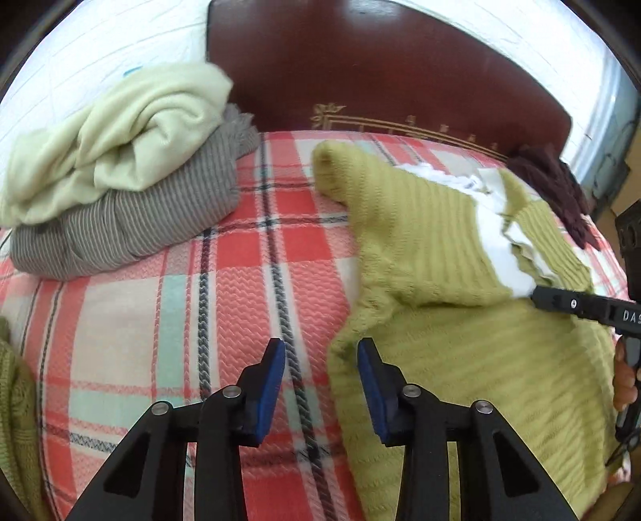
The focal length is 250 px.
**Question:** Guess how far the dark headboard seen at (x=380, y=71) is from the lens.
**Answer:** 25.8 cm from the camera.

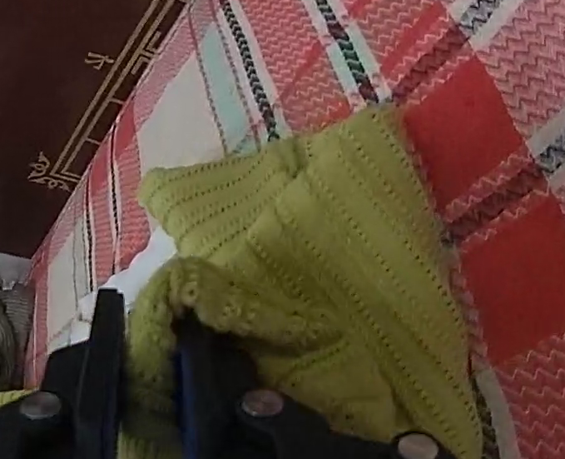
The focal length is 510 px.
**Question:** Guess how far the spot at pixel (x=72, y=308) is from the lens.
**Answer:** 37.4 cm from the camera.

